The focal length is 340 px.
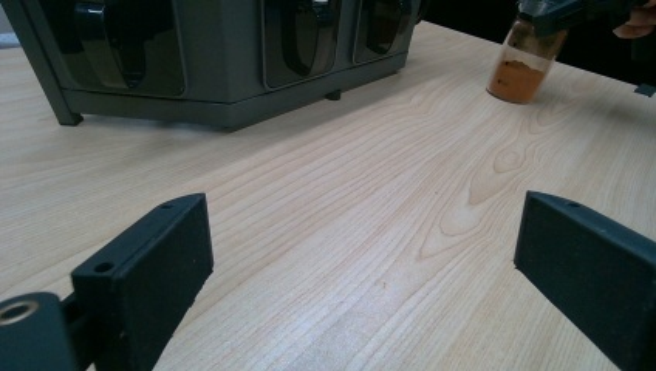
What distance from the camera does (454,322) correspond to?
16.9cm

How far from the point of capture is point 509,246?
214 mm

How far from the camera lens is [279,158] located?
265 millimetres

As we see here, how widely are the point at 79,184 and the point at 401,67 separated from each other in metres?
0.363

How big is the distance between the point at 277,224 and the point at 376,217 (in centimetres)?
6.5

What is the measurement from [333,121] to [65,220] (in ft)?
0.716

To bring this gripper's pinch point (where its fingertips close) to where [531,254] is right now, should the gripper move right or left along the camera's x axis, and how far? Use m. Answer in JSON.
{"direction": "right", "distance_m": 0.045}

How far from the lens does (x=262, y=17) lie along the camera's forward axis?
0.784 ft

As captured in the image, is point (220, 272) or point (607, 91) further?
point (607, 91)

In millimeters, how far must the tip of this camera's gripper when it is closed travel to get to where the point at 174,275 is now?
60

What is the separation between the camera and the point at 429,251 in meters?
0.205

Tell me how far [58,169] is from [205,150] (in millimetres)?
97

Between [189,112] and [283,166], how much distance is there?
88 mm

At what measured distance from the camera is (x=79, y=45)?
225 millimetres

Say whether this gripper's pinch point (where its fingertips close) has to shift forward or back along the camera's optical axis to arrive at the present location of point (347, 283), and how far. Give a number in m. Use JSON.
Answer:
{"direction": "forward", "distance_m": 0.068}

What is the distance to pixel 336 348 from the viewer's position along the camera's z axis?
0.154 meters

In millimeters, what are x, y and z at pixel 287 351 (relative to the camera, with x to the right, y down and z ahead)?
(-19, 74, 150)

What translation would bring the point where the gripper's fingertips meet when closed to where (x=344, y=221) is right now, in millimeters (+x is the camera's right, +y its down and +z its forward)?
(1, 15, 104)

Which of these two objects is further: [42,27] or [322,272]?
[42,27]

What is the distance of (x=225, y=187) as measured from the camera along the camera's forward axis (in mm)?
232

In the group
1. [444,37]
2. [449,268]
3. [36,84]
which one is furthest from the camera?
[444,37]

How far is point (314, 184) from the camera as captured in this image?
24.4cm

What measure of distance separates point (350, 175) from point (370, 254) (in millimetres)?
76

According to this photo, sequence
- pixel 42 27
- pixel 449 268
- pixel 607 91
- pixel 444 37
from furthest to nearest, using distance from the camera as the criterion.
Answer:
1. pixel 444 37
2. pixel 607 91
3. pixel 42 27
4. pixel 449 268

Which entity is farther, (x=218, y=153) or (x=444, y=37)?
(x=444, y=37)

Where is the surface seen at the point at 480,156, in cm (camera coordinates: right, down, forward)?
(13.5, -2.6, 29.7)

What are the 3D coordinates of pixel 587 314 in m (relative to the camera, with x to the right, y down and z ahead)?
(0.057, 0.028, 0.074)
